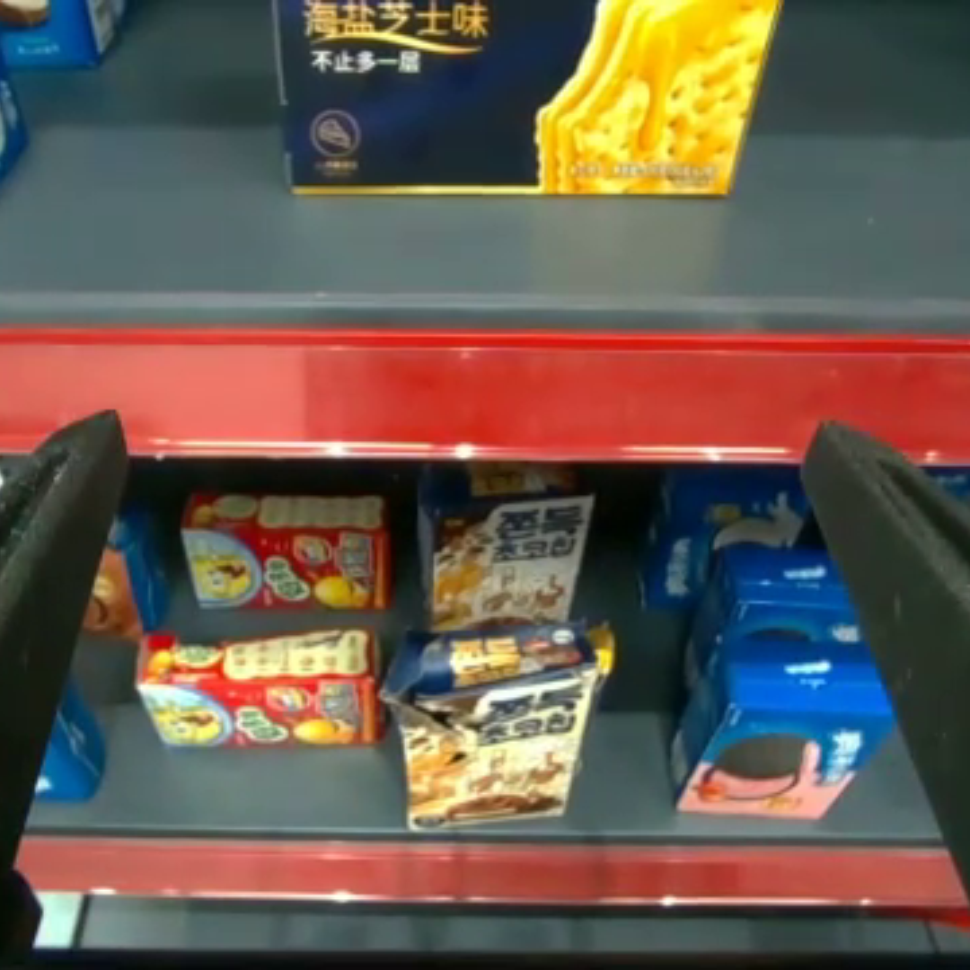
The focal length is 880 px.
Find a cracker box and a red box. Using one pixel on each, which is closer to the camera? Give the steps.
Cracker box: pixel (268, 691), depth ~ 55.7 cm
Red box: pixel (284, 551), depth ~ 62.3 cm
Comparison: 55.7 < 62.3
Answer: cracker box
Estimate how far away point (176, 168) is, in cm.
33.2
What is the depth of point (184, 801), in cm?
57.5
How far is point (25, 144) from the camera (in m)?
0.346
